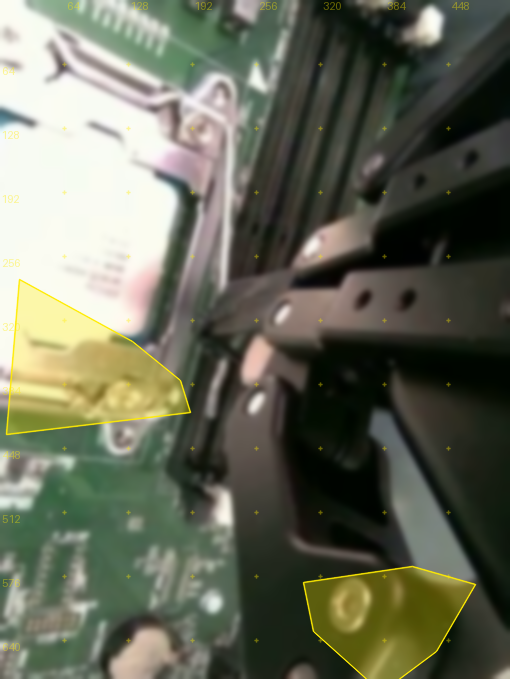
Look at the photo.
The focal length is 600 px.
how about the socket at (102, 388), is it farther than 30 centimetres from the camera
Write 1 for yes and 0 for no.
0
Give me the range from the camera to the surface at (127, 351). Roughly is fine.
approximately 15 centimetres
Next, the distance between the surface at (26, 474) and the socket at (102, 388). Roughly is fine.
approximately 3 centimetres
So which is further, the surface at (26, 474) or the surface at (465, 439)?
the surface at (26, 474)
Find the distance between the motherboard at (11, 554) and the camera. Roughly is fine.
approximately 15 centimetres
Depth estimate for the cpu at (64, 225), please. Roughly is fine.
approximately 14 centimetres
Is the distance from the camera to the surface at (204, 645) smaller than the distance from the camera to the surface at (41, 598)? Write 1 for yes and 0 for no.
0
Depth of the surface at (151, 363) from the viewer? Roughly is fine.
approximately 16 centimetres
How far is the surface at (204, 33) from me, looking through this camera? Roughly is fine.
approximately 15 centimetres
